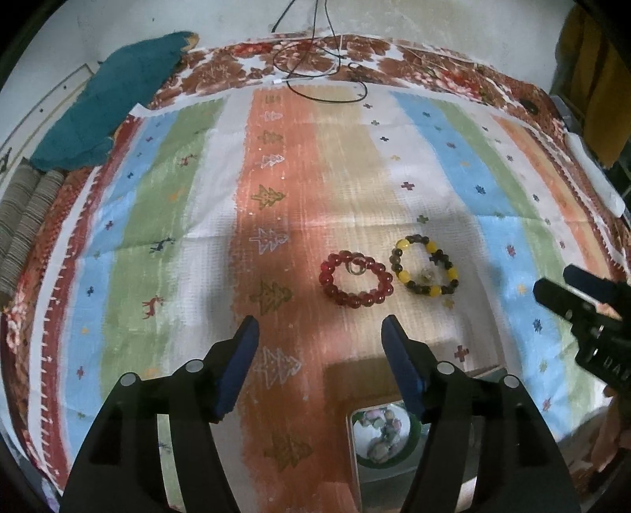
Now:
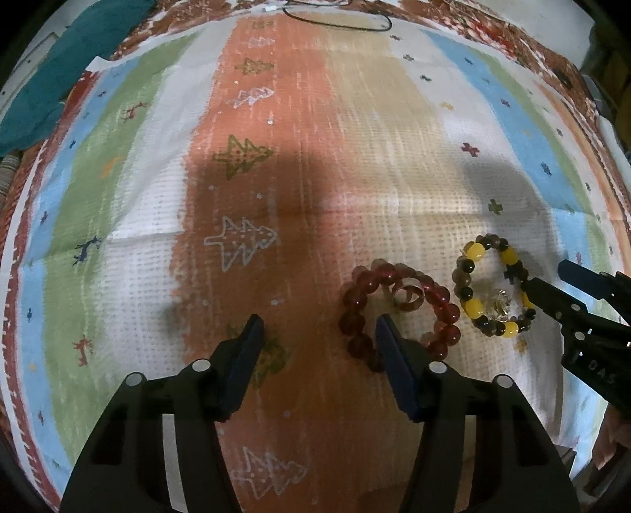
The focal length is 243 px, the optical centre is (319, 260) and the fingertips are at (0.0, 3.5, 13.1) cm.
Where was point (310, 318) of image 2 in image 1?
[305, 277]
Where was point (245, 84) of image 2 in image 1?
[265, 151]
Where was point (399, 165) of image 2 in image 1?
[357, 199]
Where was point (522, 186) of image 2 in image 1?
[447, 204]
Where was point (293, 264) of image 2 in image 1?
[296, 252]
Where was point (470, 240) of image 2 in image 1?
[401, 238]
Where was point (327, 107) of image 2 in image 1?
[316, 167]
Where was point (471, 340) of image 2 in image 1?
[405, 295]
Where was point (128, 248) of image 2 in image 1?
[199, 242]
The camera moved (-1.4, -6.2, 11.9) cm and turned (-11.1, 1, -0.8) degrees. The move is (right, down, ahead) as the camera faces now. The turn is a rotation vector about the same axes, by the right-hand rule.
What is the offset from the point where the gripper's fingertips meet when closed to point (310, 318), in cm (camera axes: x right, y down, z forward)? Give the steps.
In image 1: (305, 277)
Lens distortion: small
Corrected for the turn = (305, 277) rotated by (11.1, -1, 0.8) degrees = (301, 230)
Shift in y = 230 - 318 = -88 px
Pixels from centre = 230 - 260 = -30 px
Depth = (focal length · move down - pixels from centre · move ahead) / shift = (243 · (-6.2) - (-30) · 11.9) / (-88) = (-1506.6 - (-357)) / (-88) = -1149.6 / (-88) = 13.1 cm
Right of the camera = (x - centre x) · depth / focal length = (310 - 319) · 13.1 / 243 = -0.5 cm
Down from the camera = (y - centre y) · depth / focal length = (318 - 260) · 13.1 / 243 = 3.1 cm
Offset = (right, down, depth) - fingertips = (-0.5, 3.1, 13.1) - (0.0, 3.5, 13.1) = (-0.5, -0.4, 0.0) cm
Would closing now pinch that exact spot? yes
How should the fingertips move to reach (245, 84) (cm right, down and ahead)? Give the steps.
In image 1: (265, 151)
Lens distortion: too large to triangulate
Estimated depth ≈ 17.5 cm
Right of the camera ≈ -7.0 cm
Down from the camera ≈ -16.4 cm
Offset = (right, down, depth) - fingertips = (-7.0, -16.4, 17.5) - (0.0, 3.5, 13.1) = (-7.0, -19.9, 4.4) cm
Would closing now pinch that exact spot? no
